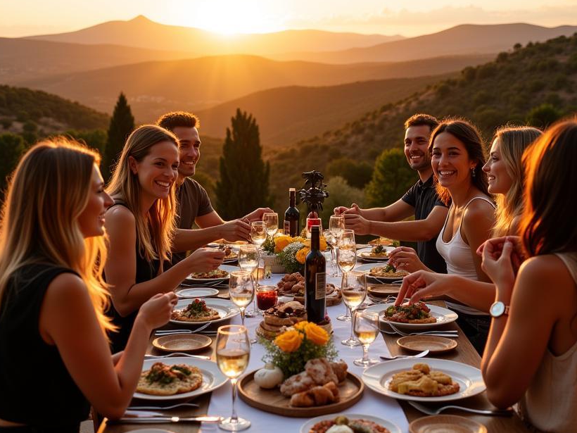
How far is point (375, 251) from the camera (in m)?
4.25
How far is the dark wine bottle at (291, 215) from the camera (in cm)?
425.4
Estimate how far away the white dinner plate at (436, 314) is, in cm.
272.1
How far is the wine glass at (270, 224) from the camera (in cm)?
409.0
